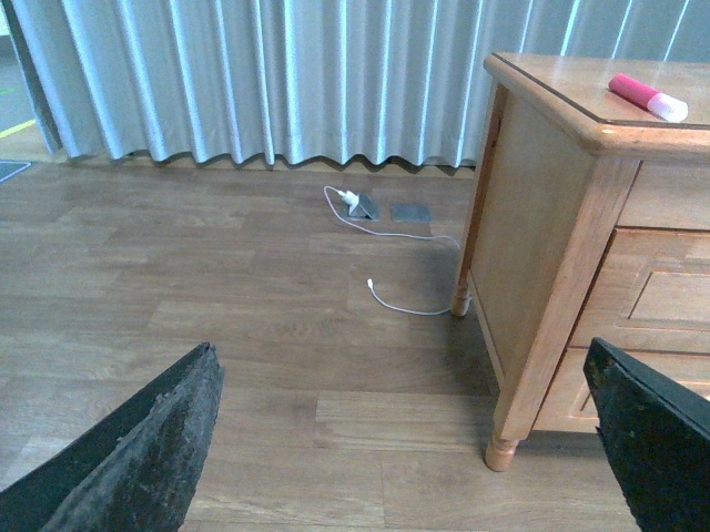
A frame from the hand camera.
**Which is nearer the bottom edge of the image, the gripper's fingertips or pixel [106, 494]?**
pixel [106, 494]

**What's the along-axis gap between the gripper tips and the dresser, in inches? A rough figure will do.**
approximately 12 inches

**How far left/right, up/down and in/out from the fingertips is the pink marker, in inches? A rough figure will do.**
right by 10 inches, then up by 0 inches, then forward by 12 inches

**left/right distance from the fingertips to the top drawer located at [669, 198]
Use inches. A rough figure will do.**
right by 11 inches

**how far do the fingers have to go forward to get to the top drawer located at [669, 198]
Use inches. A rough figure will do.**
approximately 12 inches

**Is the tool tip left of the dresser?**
yep

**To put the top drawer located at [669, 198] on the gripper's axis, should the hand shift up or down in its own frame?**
down

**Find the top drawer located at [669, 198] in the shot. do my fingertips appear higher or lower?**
lower

